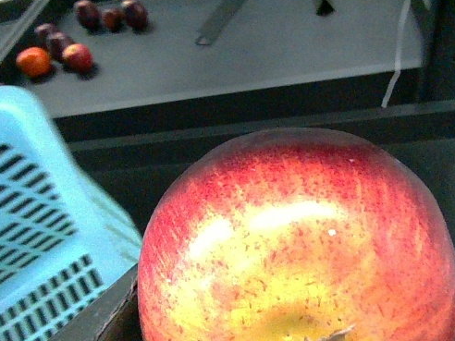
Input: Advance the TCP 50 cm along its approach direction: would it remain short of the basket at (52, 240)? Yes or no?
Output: No
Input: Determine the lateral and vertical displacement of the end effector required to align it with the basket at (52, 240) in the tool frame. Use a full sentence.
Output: Aligning the claw with the basket at (52, 240) in gripper coordinates takes 23.0 cm left and 16.6 cm down.
